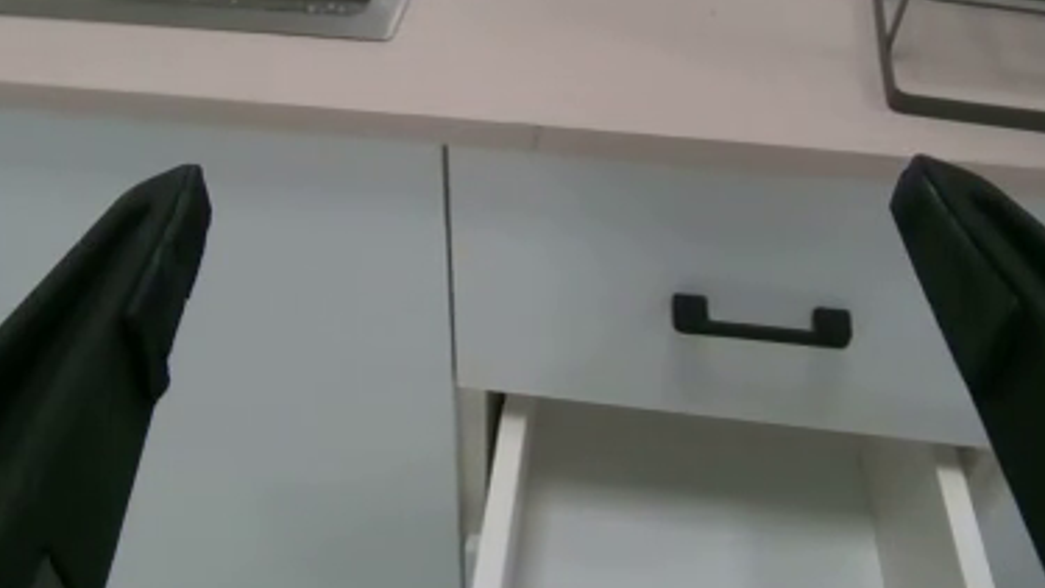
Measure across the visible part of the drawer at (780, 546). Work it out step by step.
Actual size ≈ 33.1 cm
Edges: (476, 549), (981, 545)
Size in pixels = √((981 - 476)² + (549 - 545)²) = 505 px
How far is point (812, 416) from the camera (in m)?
0.607
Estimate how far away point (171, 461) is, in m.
0.747
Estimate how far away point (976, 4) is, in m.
0.550
